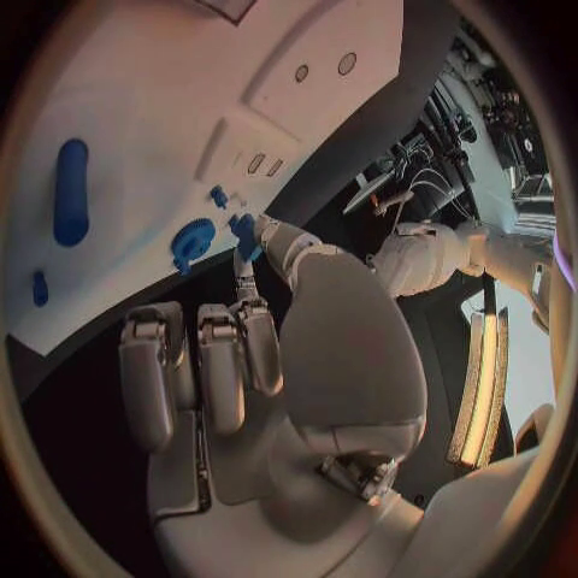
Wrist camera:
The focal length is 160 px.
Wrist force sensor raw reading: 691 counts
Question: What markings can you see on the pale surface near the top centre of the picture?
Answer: Dark-outlined round and rectangular shapes

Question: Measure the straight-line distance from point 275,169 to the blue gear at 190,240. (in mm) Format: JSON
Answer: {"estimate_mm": 126}

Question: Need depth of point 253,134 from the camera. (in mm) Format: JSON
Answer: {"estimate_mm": 115}

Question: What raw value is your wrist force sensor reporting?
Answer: 691 counts

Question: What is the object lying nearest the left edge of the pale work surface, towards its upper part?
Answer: It is a blue rod-like piece with rounded ends.

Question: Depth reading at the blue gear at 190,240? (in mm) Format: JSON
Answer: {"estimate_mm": 177}

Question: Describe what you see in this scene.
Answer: Your grey mechanical hand is in the foreground, with a small blue part held at its fingertips. Beyond it is a pale work surface with several blue parts on it, including a toothed gear. On the right are another robotic arm, a glowing yellowish strip and a dark, cluttered background with cables.

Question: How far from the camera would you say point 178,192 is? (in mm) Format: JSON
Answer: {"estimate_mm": 117}

